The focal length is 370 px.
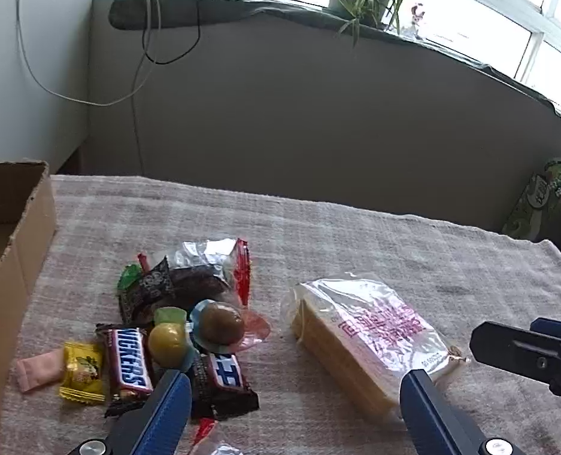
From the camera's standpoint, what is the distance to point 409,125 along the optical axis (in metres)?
0.765

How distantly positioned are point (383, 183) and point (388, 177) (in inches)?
0.82

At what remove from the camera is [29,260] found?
219 millimetres

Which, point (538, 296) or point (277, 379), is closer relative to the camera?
point (277, 379)

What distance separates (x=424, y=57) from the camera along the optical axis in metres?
0.683

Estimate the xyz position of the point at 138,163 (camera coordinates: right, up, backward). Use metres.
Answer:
(-0.314, 0.149, -0.771)

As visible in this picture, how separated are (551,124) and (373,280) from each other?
2.900 ft

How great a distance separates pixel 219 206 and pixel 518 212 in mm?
894

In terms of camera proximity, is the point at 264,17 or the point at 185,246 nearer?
the point at 185,246

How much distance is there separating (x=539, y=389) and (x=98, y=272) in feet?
1.258

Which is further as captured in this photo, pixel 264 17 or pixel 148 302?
pixel 264 17

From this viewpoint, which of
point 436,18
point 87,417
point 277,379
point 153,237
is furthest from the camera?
point 436,18

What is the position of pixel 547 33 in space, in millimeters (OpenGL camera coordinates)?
(1266, 1016, -1265)

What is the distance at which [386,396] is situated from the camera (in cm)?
18.7

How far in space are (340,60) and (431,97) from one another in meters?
0.221

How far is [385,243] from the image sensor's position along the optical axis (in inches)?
14.55

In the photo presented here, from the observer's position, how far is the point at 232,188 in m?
0.818

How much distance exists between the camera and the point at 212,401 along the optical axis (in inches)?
7.37

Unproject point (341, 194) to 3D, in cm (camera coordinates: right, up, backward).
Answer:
(14.0, 7.9, -84.6)

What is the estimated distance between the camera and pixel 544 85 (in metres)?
1.448

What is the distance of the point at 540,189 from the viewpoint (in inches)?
31.90

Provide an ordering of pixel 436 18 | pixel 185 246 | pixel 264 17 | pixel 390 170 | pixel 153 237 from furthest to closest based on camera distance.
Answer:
1. pixel 436 18
2. pixel 390 170
3. pixel 264 17
4. pixel 153 237
5. pixel 185 246

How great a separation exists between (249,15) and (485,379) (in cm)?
68.6
